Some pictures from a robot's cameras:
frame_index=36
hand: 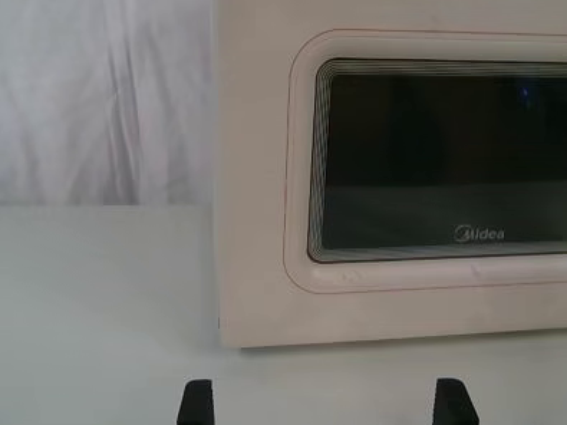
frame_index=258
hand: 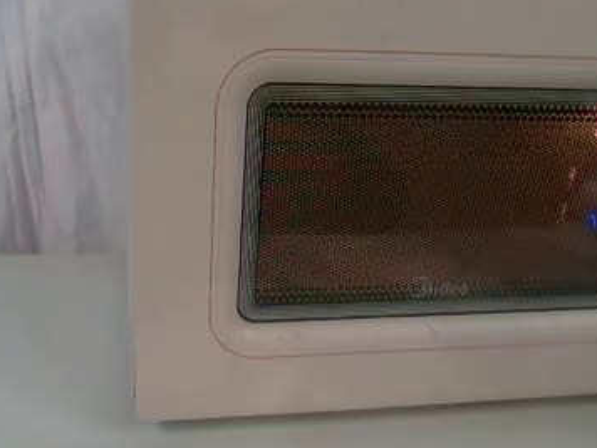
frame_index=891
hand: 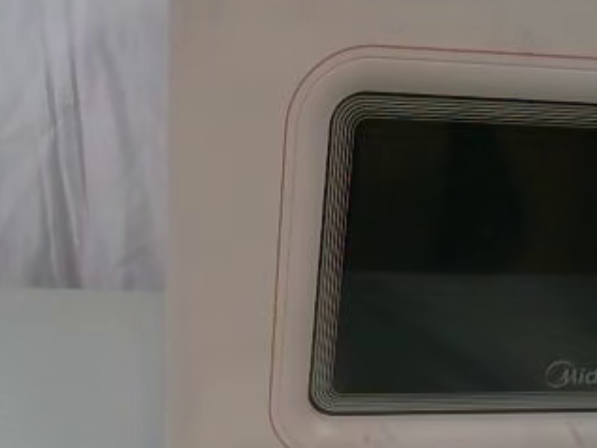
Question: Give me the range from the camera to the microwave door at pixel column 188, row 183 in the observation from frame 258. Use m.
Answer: About 0.312 meters.

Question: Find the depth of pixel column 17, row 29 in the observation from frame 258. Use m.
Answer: About 0.608 meters.

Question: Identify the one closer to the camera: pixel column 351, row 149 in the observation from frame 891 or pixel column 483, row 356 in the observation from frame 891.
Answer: Pixel column 351, row 149 in the observation from frame 891.

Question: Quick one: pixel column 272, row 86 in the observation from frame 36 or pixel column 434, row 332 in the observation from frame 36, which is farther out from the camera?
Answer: Pixel column 434, row 332 in the observation from frame 36.

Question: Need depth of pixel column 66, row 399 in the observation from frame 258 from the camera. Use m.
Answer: About 0.404 meters.

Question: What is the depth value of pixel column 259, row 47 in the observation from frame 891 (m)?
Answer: About 0.232 meters.

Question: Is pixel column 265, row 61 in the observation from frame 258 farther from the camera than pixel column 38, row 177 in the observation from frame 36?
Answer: Nope.

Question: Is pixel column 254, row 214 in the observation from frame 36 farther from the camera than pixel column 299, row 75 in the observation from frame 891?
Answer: Yep.

